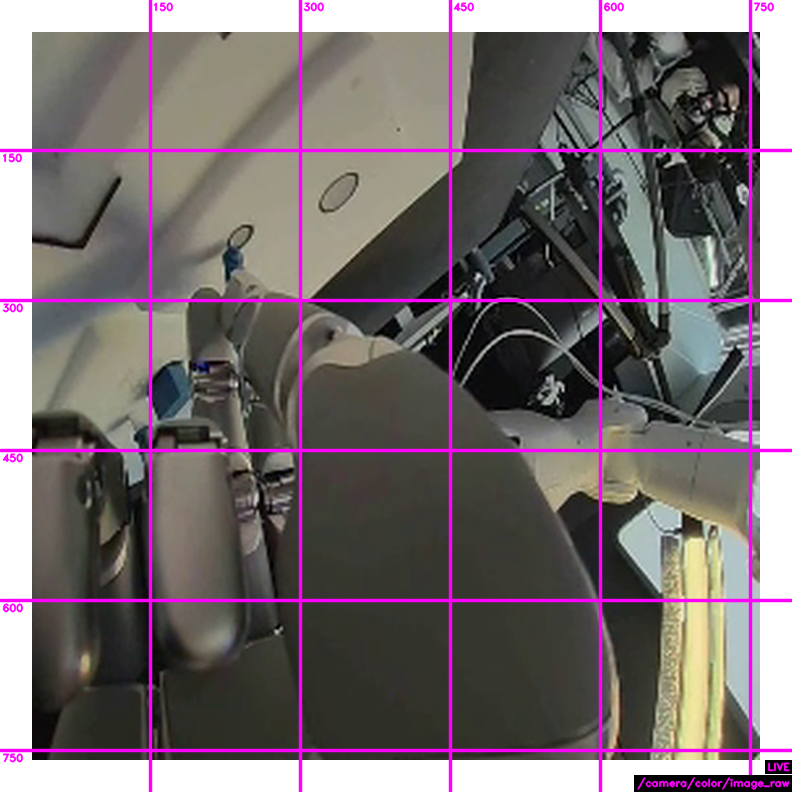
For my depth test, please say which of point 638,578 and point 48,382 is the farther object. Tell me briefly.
Comparing point 638,578 with point 48,382, the object at greater depth is point 638,578.
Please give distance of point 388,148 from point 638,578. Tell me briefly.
Point 638,578 lies at a distance from point 388,148 of about 2.639 metres.
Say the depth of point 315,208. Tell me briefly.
In camera coordinates, point 315,208 has a depth of 0.158 metres.
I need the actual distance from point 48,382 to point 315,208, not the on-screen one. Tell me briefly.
A string stretched from point 48,382 to point 315,208 would measure 0.137 metres.
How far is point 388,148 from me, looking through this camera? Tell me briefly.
Point 388,148 sits 0.163 metres from the camera.
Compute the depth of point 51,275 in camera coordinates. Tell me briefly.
Seen from the camera, point 51,275 lies at a depth of 0.070 metres.
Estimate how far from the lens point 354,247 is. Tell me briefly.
From where the picture was taken, point 354,247 is about 0.240 metres away.
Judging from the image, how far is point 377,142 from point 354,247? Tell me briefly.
The distance from point 377,142 to point 354,247 is 0.091 metres.
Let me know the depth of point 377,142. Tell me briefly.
Seen from the camera, point 377,142 lies at a depth of 0.152 metres.
